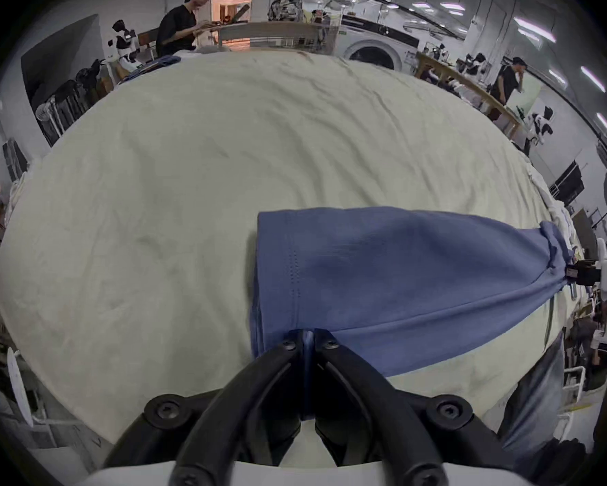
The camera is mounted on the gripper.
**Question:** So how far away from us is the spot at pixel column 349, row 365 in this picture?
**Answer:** 7.2 cm

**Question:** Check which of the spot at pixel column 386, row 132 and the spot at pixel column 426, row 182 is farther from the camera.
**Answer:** the spot at pixel column 386, row 132

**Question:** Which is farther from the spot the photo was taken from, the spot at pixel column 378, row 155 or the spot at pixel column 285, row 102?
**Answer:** the spot at pixel column 285, row 102

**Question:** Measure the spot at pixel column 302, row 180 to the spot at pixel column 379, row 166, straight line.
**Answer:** 9.6 cm

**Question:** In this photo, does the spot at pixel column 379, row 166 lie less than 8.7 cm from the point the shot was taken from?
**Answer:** no

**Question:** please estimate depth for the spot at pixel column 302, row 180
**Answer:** 17.9 cm

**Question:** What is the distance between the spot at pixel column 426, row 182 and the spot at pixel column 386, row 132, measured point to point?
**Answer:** 10.1 cm

